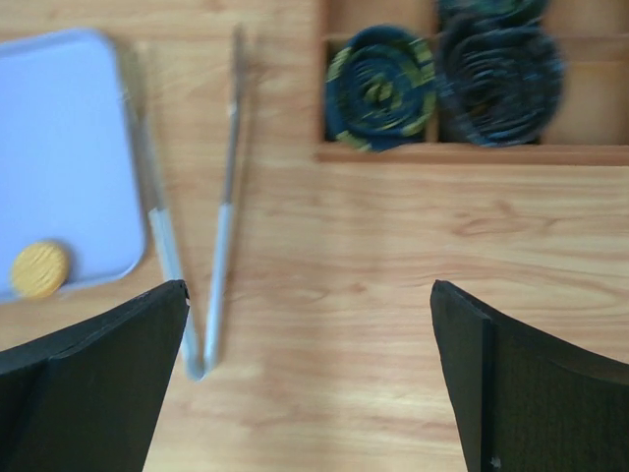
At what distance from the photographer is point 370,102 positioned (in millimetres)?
306

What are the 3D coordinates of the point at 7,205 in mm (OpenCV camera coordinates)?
(-274, -28, 380)

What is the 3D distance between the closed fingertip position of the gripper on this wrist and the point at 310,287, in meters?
0.216

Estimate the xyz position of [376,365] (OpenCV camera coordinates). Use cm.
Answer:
(5.3, 11.0, 35.8)

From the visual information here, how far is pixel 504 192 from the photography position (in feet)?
1.160

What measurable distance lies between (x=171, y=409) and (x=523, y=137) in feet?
1.171

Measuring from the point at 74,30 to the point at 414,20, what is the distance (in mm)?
298

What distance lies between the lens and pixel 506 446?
88 mm

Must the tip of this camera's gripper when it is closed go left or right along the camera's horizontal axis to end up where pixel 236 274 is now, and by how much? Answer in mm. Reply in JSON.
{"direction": "left", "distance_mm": 65}

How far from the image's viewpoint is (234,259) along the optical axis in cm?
36.9

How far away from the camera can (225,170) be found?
37.1 cm

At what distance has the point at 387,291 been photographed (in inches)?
14.13

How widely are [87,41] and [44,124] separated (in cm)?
8.3

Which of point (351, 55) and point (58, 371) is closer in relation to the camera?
point (58, 371)

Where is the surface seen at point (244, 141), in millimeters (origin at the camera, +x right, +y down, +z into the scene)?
(-61, -83, 370)

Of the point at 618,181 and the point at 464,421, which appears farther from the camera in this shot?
the point at 618,181

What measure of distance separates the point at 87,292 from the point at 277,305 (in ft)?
0.557

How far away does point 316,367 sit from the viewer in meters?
0.361

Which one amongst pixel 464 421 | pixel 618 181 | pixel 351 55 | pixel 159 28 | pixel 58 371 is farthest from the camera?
pixel 159 28

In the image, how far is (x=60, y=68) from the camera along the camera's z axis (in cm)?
38.0

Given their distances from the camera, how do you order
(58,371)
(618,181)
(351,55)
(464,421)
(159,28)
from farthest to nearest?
1. (159,28)
2. (618,181)
3. (351,55)
4. (464,421)
5. (58,371)

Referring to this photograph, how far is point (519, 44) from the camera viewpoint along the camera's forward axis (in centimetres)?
29.2

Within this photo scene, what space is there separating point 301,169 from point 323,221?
4.9 centimetres

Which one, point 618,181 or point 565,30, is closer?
point 565,30

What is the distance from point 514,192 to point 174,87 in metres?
0.310

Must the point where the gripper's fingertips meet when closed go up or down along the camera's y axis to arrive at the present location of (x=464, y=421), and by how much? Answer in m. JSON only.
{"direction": "down", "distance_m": 0.032}

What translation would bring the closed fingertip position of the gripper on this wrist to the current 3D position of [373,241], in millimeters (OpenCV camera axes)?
(53, -14, 211)
